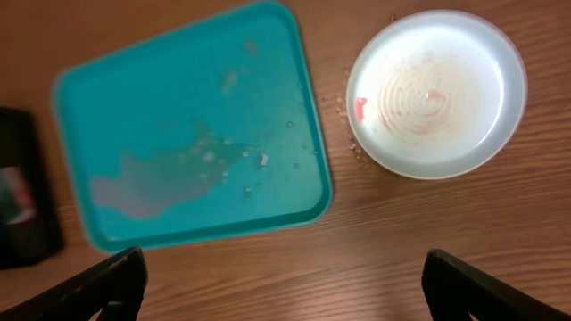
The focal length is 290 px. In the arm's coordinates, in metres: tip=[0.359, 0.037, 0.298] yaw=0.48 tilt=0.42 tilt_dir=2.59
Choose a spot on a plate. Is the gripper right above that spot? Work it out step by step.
Plate: at (438, 53)
Spot straight below the gripper: (334, 170)
Gap right in the picture ≈ 0.121 m
Gap up in the picture ≈ 0.144 m
Picture right, in the arm's axes = (cos(yaw), sin(yaw)) = (cos(0.48), sin(0.48)) = (0.887, 0.462)
Picture up, in the arm's axes = (-sin(yaw), cos(yaw)) = (-0.462, 0.887)
Move = gap right · picture right + gap up · picture up = 0.121 · (0.887, 0.462) + 0.144 · (-0.462, 0.887) = (0.041, 0.184) m
Target = tip + move = (0.359, 0.037) + (0.041, 0.184) = (0.400, 0.221) m
Distance to move = √(0.041² + 0.184²) = 0.189 m
Lined up (within 0.02 m)? 0.189 ≥ 0.02, so no
